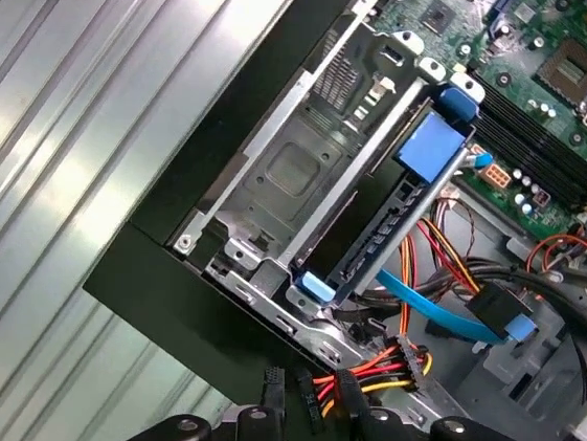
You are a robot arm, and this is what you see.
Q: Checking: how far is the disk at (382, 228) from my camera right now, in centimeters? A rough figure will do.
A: 20cm
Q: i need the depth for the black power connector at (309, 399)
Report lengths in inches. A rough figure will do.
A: 6in
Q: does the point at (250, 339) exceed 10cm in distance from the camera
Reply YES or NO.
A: YES
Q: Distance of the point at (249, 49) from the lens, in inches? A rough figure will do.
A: 14in
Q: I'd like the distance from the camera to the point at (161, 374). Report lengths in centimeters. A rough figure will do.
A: 35cm
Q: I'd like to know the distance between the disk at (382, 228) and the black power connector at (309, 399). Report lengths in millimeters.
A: 83mm
